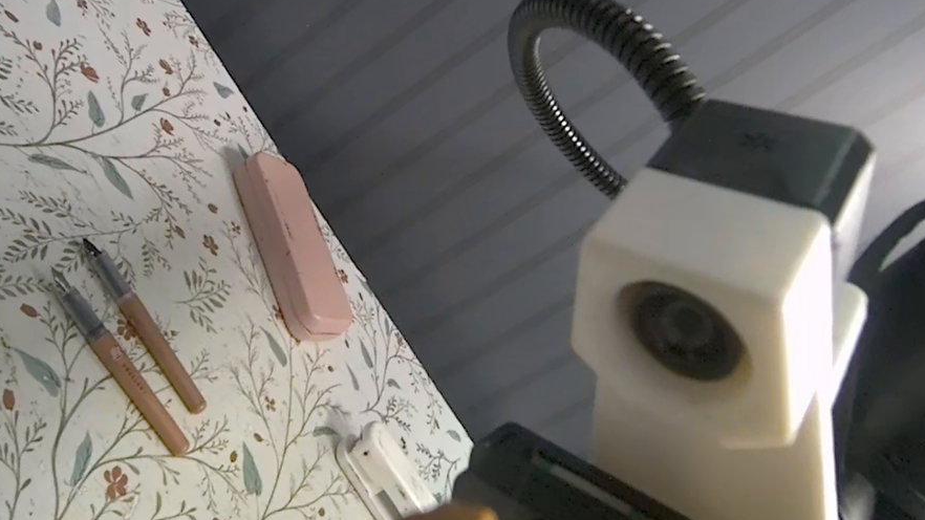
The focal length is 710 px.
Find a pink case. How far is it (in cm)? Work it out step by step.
Position in the image: (275, 197)
Edge pixels: (257, 153), (328, 340)
Size in the image = √((328 - 257)² + (340 - 153)²) = 200 px
Physical size ≈ 16.8 cm
Depth = focal length × physical size / size in the image = 710 × 16.8 / 200 = 59.6 cm
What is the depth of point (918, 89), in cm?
70.4
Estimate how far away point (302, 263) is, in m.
0.598
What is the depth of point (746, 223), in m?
0.093
